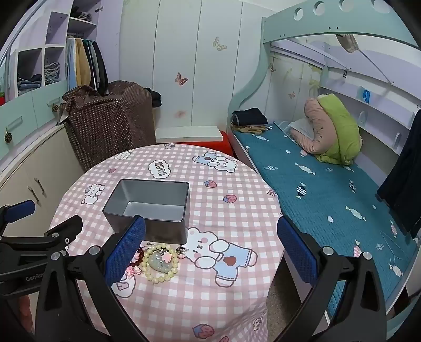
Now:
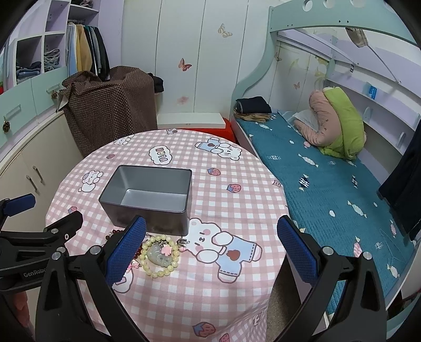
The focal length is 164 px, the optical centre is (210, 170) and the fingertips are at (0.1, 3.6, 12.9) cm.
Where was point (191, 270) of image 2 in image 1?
[190, 276]
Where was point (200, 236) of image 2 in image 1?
[198, 244]
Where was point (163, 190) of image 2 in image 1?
[162, 202]
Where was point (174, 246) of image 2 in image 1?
[174, 253]
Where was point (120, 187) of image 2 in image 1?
[121, 199]
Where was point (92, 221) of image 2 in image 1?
[96, 232]
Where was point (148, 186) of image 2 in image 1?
[148, 199]
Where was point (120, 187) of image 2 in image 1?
[122, 200]
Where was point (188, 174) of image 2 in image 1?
[186, 187]
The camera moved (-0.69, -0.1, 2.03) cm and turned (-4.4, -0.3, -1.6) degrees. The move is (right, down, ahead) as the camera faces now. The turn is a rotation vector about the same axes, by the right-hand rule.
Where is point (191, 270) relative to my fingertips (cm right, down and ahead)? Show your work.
Match in image 1: (190, 276)
Lens distortion: too large to triangulate
Depth by eye ≈ 20.7 cm
Right of the camera ≈ -2.7 cm
Down from the camera ≈ 14.8 cm
Offset = (right, down, depth) - fingertips = (-2.7, 14.8, 20.7) - (0.1, 3.6, 12.9) = (-2.8, 11.2, 7.8) cm
Between the fingers? no
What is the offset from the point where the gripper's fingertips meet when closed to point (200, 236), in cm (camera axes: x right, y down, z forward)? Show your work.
Match in image 1: (198, 244)
Lens distortion: small
Corrected for the turn = (198, 244) rotated by (4.4, 0.3, 1.6) degrees = (197, 229)
Disparity in y = 229 - 236 = -7 px, too small to triangulate
Depth by eye ≈ 25.6 cm
Right of the camera ≈ -1.6 cm
Down from the camera ≈ 10.9 cm
Offset = (right, down, depth) - fingertips = (-1.6, 10.9, 25.6) - (0.1, 3.6, 12.9) = (-1.7, 7.3, 12.7) cm
Between the fingers? no
